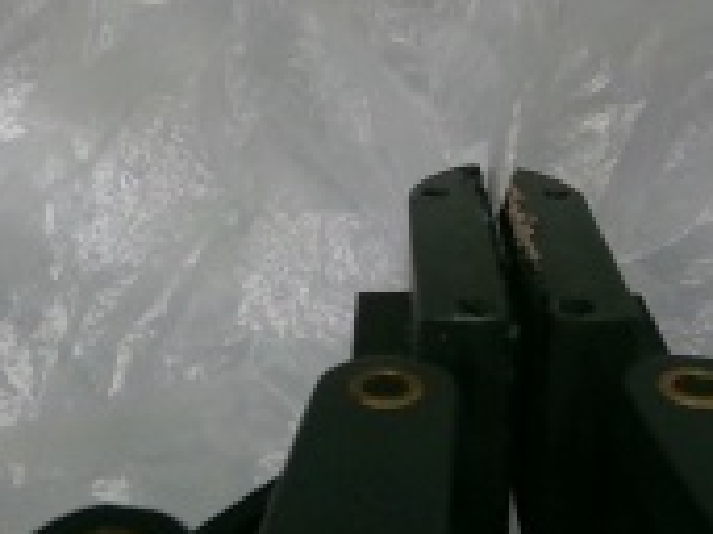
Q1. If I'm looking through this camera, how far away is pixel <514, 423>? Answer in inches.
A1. 3.4

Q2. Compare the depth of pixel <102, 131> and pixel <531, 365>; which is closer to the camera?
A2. pixel <531, 365>

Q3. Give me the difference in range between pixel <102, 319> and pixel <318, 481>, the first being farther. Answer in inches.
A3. 4.0

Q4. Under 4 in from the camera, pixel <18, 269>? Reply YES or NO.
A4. NO

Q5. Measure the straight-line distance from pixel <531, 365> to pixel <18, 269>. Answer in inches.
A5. 4.6

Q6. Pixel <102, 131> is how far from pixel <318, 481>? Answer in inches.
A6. 5.3

